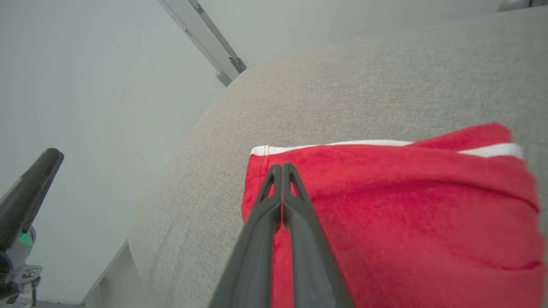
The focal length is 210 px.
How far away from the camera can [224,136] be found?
360 millimetres

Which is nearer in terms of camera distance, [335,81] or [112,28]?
[335,81]

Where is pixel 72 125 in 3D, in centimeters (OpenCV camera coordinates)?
(-75.3, -10.4, 76.3)

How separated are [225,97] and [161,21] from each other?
665 millimetres

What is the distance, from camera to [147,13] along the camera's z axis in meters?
0.821

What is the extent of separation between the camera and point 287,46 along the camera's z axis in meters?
0.827

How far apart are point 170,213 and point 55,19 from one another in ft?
2.807

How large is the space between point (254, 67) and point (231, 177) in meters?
0.334

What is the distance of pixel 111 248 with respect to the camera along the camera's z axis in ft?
3.068

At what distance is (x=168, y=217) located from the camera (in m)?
0.327

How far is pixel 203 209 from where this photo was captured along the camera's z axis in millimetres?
283

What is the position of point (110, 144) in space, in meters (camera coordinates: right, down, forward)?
(-0.675, -0.037, 0.853)

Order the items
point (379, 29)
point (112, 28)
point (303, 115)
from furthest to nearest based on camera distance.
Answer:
1. point (112, 28)
2. point (379, 29)
3. point (303, 115)

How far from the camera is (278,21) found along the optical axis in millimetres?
751

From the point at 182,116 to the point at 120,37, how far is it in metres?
0.379

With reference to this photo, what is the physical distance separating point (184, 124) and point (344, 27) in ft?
2.589

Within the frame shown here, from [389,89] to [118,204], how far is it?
1.119m

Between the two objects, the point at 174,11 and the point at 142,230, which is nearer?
the point at 142,230

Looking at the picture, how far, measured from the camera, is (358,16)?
1.918 feet

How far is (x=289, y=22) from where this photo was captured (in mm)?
729

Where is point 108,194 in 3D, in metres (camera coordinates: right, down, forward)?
(-0.714, 0.180, 0.895)

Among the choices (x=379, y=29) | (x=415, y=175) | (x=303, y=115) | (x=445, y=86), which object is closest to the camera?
(x=415, y=175)

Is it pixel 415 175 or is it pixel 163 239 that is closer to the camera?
pixel 415 175
